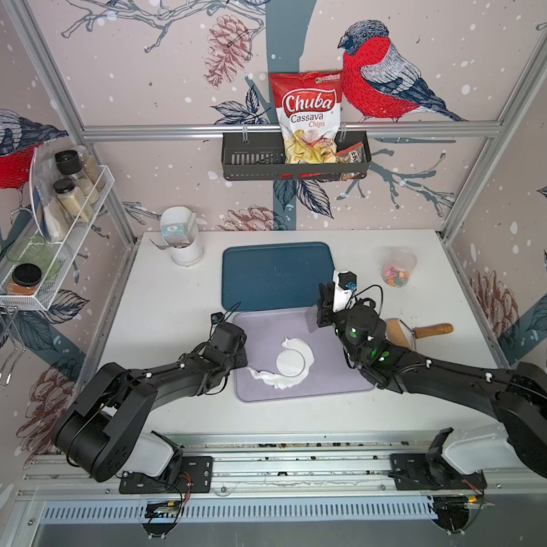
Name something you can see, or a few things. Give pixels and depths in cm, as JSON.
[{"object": "white dough lump", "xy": [281, 381], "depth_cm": 86.8}, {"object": "round cut dough wrapper", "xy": [290, 363], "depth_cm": 91.1}, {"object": "red Chuba chips bag", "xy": [307, 104], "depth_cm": 80.5}, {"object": "white utensil holder cup", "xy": [190, 255], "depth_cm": 112.1}, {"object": "clear cup with candies", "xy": [398, 265], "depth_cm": 103.8}, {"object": "short brown powder jar", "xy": [25, 277], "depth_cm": 60.3}]
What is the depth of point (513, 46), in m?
0.81
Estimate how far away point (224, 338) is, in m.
0.72
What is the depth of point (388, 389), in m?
0.63
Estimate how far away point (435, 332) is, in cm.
95.6
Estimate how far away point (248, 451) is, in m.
0.79
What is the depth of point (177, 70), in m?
0.85
